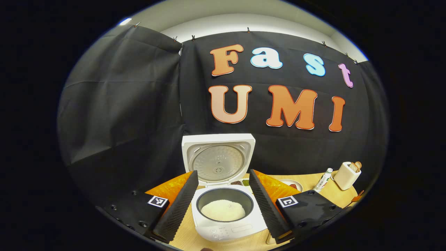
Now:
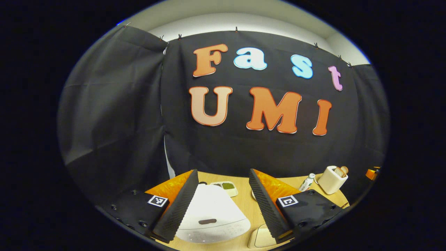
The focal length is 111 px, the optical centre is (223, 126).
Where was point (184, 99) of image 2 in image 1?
[204, 98]
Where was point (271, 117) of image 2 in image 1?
[290, 114]
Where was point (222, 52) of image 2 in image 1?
[238, 52]
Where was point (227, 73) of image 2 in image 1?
[245, 72]
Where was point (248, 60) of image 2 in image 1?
[264, 60]
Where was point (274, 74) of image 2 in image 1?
[289, 73]
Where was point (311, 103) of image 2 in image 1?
[326, 100]
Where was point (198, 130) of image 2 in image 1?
[218, 128]
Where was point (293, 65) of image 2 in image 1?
[306, 64]
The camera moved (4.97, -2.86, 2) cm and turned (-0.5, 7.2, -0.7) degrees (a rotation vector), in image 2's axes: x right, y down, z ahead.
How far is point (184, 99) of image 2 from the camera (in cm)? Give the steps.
Match in image 1: (204, 98)
Lens distortion: too large to triangulate
Depth by eye ≈ 82.5 cm
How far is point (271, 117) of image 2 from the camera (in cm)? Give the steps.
Match in image 1: (290, 114)
Lens distortion: too large to triangulate
Depth by eye ≈ 68.0 cm
